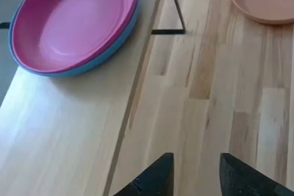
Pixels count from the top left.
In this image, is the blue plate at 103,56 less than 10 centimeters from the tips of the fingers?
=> No.
